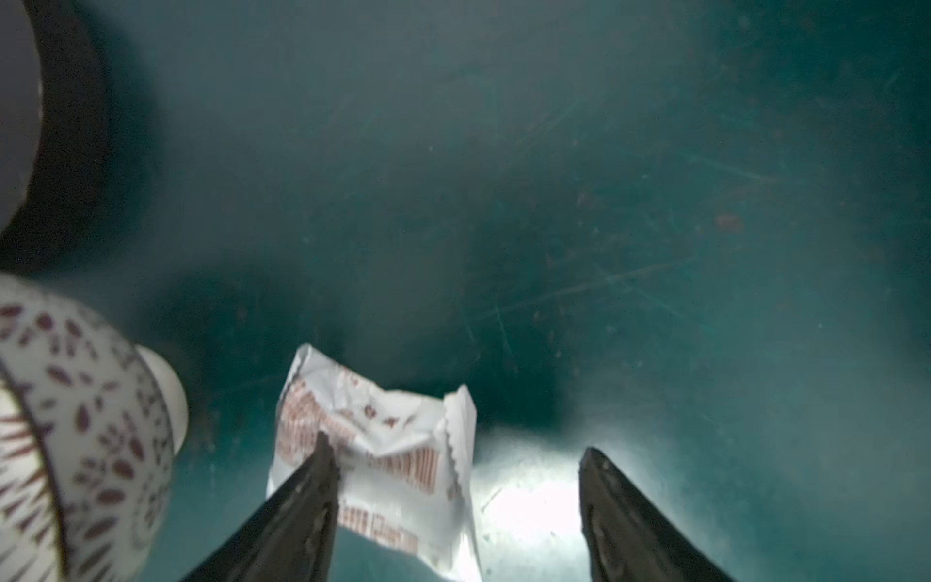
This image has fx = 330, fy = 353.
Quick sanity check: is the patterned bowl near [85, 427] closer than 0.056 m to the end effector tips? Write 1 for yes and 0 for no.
0

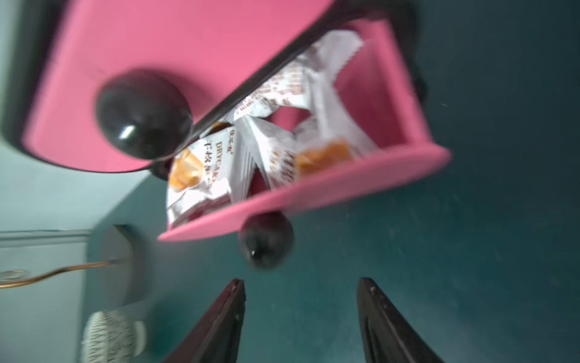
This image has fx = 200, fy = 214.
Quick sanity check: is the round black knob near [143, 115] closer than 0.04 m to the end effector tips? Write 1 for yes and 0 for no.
0

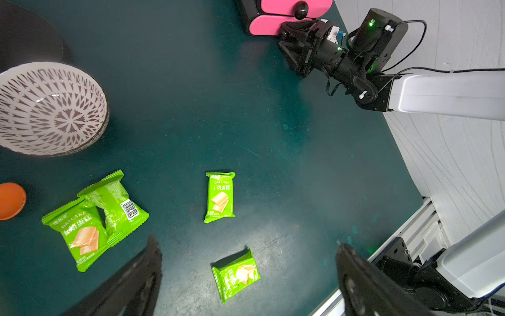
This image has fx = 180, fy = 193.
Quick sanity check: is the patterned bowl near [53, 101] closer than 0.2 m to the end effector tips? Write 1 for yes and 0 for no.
0

